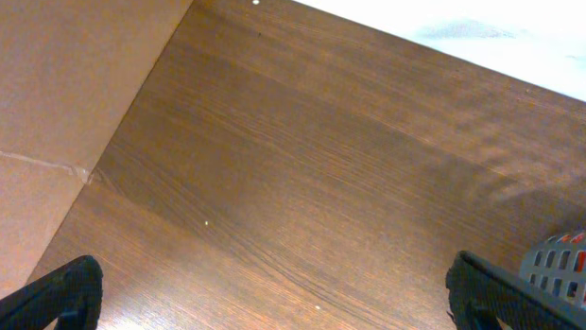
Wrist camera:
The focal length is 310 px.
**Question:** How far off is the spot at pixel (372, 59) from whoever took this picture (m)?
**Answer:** About 0.49m.

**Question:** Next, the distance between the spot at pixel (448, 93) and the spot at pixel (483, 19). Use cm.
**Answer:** About 11cm.

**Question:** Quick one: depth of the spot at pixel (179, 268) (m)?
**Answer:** About 0.46m.

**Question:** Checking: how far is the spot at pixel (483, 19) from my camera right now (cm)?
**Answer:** About 39cm.

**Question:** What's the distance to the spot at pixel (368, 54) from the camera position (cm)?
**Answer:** About 50cm.

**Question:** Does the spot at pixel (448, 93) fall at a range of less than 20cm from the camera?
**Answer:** No.

